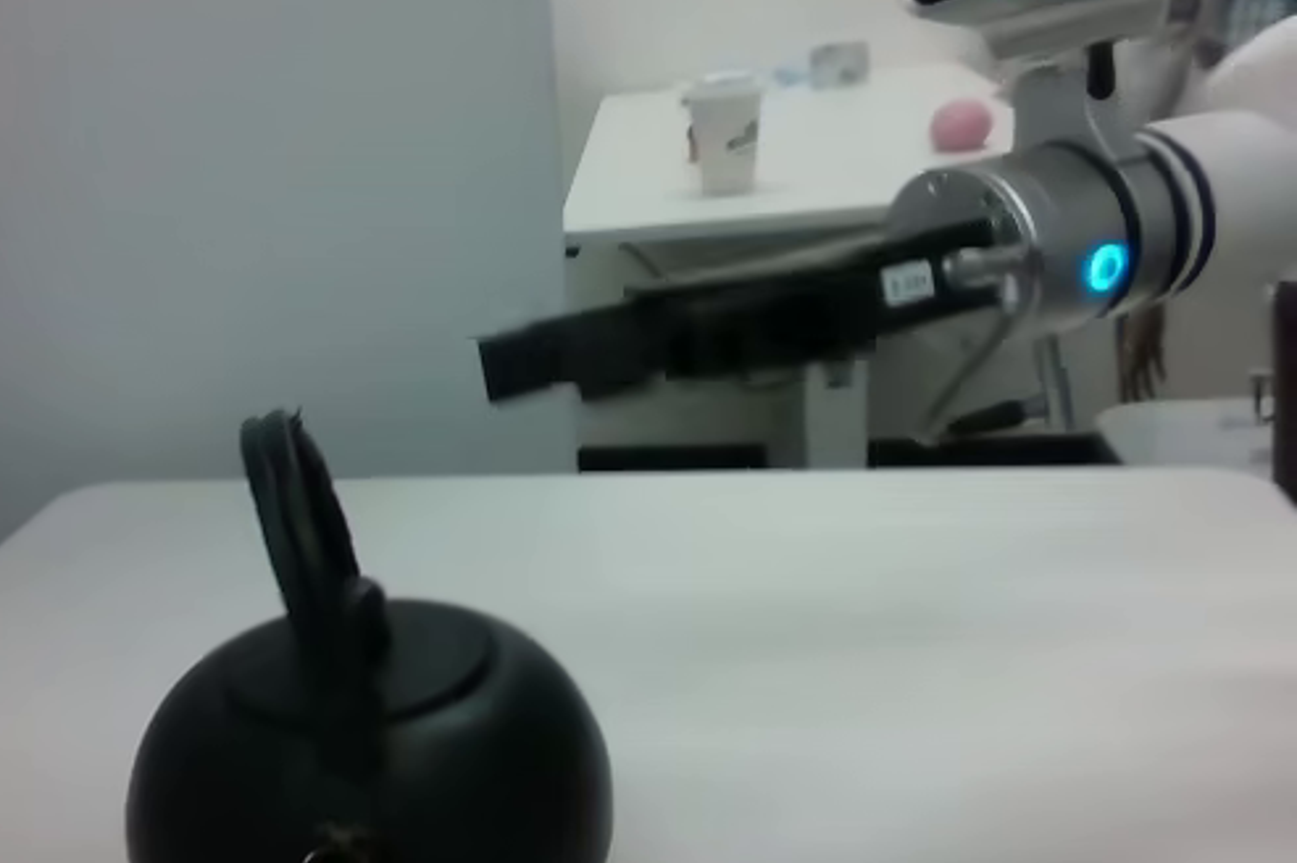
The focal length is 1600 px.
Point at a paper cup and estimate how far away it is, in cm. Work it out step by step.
Position in the image: (724, 132)
Edges: (724, 77), (724, 193)
Size in pixels = 193 - 77 = 116 px
Physical size ~ 12.7 cm
Distance = focal length * physical size / size in pixels = 1600 * 12.7 / 116 = 175.2 cm
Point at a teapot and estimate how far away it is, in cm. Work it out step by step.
Position in the image: (372, 827)
Edges: (175, 684), (611, 824)
Size in pixels = sqrt((611 - 175)**2 + (824 - 684)**2) = 458 px
Physical size ~ 12.2 cm
Distance = focal length * physical size / size in pixels = 1600 * 12.2 / 458 = 42.6 cm
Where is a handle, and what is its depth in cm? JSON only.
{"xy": [303, 538], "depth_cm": 42.0}
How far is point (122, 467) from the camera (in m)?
0.882
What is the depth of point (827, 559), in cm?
68.3
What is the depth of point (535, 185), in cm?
82.1
